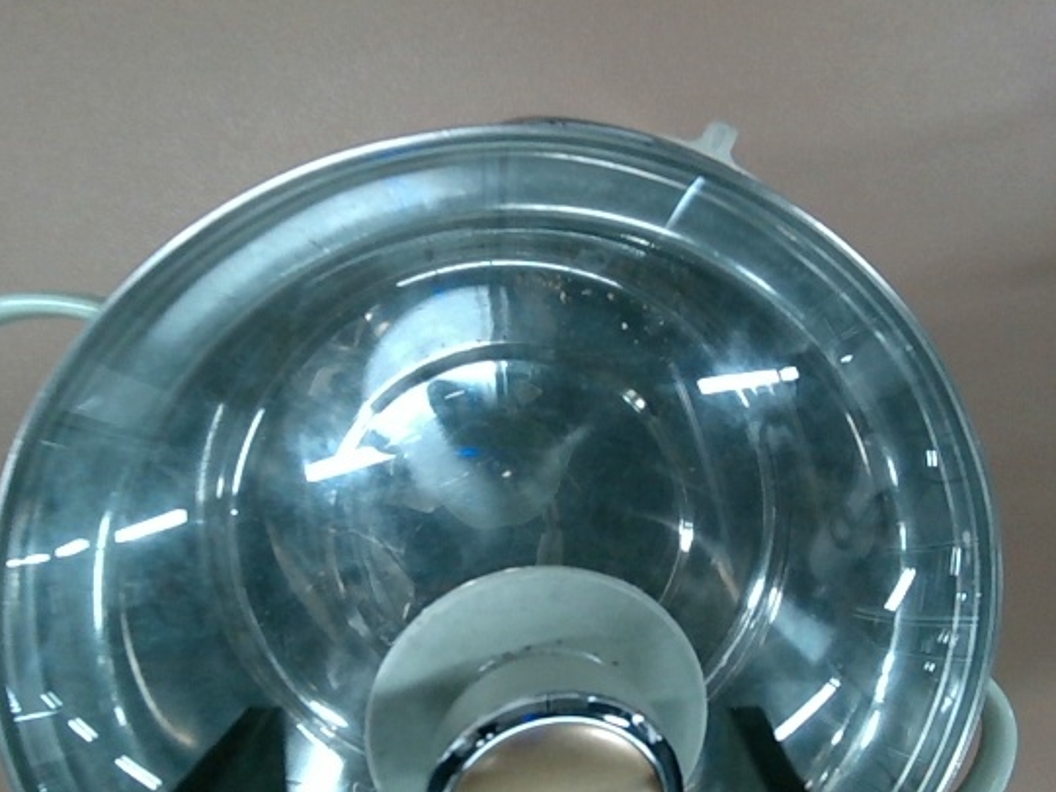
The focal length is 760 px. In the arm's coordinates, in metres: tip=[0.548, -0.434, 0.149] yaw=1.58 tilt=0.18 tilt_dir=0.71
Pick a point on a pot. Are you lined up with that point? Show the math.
Pot: at (449, 359)
Where the gripper would land: (505, 723)
Offset right in the image: about -0.009 m
Offset up in the image: about 0.071 m
Image right, in the arm's axes = (cos(yaw), sin(yaw)) = (cos(1.58), sin(1.58)) = (-0.009, 1.000)
Image up, in the arm's axes = (-sin(yaw), cos(yaw)) = (-1.000, -0.009)
Move = offset right * image right + offset up * image up = -0.009 * (-0.009, 1.000) + 0.071 * (-1.000, -0.009) = (-0.071, -0.010) m
New position = tip + move = (0.548, -0.434) + (-0.071, -0.010) = (0.477, -0.444) m
Length of the move = sqrt((-0.071)^2 + (-0.010)^2) = 0.072 m
Lined up (within 0.02 m)? 0.072 >= 0.02, so no
